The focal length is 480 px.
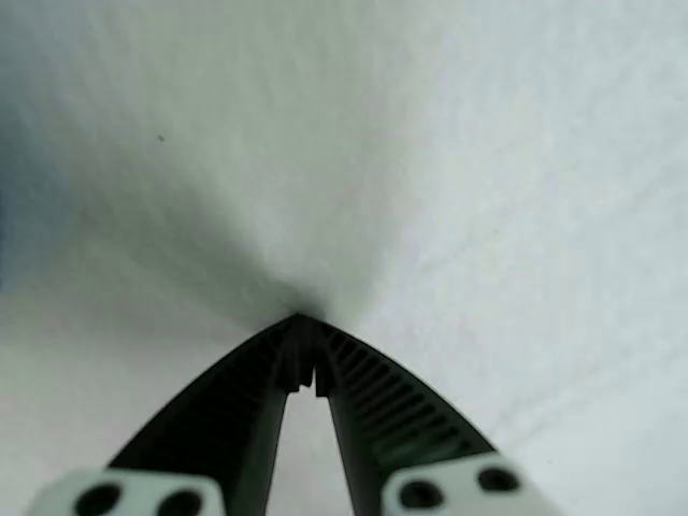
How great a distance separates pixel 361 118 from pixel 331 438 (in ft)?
0.359

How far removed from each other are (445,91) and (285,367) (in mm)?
74

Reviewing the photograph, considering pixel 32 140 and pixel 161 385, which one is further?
pixel 161 385

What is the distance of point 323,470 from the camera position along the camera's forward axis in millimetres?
178

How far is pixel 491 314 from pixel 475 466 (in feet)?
0.260

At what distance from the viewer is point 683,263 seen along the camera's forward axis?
0.144 metres

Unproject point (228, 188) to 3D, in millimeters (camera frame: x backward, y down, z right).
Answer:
(-122, -18, -29)

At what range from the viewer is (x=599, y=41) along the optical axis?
110 millimetres

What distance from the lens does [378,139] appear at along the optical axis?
118 millimetres

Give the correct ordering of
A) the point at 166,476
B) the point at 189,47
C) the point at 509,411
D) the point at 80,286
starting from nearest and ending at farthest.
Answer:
the point at 166,476
the point at 189,47
the point at 80,286
the point at 509,411

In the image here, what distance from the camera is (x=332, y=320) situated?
14.6cm

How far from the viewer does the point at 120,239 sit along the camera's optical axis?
0.418 ft

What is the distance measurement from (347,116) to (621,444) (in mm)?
167

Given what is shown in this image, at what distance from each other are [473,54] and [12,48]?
0.327 ft

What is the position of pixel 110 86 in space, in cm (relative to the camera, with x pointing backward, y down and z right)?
(-10.8, -3.8, -5.2)

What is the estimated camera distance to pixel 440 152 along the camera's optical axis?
121 millimetres

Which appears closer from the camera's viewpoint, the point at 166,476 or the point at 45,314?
the point at 166,476

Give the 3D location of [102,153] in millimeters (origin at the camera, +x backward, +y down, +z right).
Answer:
(-115, -25, -57)

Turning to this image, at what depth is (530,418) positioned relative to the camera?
6.94 inches

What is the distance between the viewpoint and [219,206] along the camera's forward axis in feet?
0.408

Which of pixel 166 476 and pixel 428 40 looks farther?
pixel 428 40

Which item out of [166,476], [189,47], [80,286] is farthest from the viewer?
[80,286]

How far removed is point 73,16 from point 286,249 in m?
0.070
